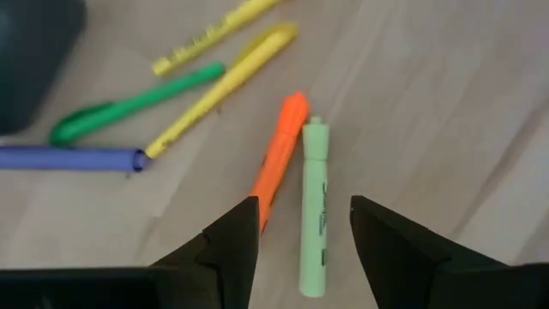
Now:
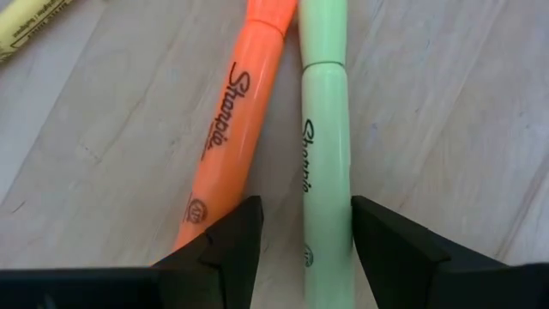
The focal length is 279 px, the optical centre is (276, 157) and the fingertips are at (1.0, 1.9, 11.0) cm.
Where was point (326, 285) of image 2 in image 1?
[310, 276]
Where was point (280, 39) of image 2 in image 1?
[294, 140]
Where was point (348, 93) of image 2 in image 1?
[327, 177]
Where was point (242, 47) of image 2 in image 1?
[271, 146]
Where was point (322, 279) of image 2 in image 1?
[308, 271]
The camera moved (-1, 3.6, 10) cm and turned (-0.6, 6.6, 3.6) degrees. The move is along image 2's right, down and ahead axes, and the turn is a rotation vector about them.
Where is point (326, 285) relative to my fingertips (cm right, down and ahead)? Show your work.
Same point in image 1: (310, 276)
Lens distortion: small
Corrected for the turn = (310, 276) rotated by (0.6, -6.6, -3.6) degrees = (285, 270)
Disparity in x = 285 - 326 = -41 px
Pixels from centre = 285 - 276 = 9 px
Depth = (focal length × move right - pixels from centre × move ahead) / disparity = (279 × (-1) - 9 × 10) / (-41) = (-279 - 90) / (-41) = -369 / (-41) = 9.0 cm
Right of the camera = (x - centre x) × depth / focal length = (326 - 276) × 9.0 / 279 = 1.6 cm
Down from the camera = (y - centre y) × depth / focal length = (285 - 157) × 9.0 / 279 = 4.1 cm
From the fingertips = (right, down, depth) - fingertips = (1.6, 4.1, 9.0) - (1.0, 1.9, 11.0) = (0.6, 2.2, -2.0) cm
Would closing now pinch that exact spot? maybe
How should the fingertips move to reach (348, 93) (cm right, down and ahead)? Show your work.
Same point in image 1: (327, 177)
Lens distortion: small
Corrected for the turn = (327, 177) rotated by (0.6, -6.6, -3.6) degrees = (295, 172)
Disparity in y = 172 - 93 = 79 px
Pixels from centre = 172 - 157 = 15 px
Depth = (focal length × move down - pixels from centre × move ahead) / disparity = (279 × 3.6 - 15 × 10) / 79 = (1004.4 - 150) / 79 = 854.4 / 79 = 10.8 cm
Right of the camera = (x - centre x) × depth / focal length = (348 - 276) × 10.8 / 279 = 2.8 cm
Down from the camera = (y - centre y) × depth / focal length = (93 - 157) × 10.8 / 279 = -2.5 cm
From the fingertips = (right, down, depth) - fingertips = (2.8, -2.5, 10.8) - (1.0, 1.9, 11.0) = (1.8, -4.4, -0.2) cm
Would closing now pinch that exact spot? no
